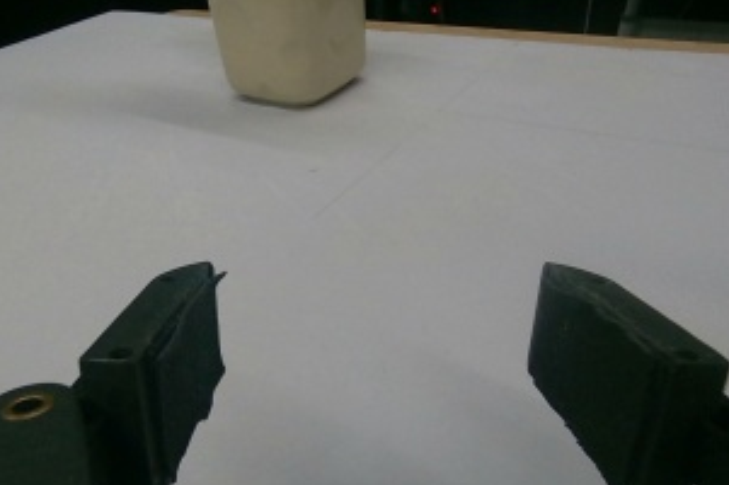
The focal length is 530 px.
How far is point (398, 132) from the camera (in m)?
0.30
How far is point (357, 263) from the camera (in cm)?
21.2
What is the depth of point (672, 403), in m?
0.07
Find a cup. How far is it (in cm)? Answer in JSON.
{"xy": [291, 42], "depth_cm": 31.1}
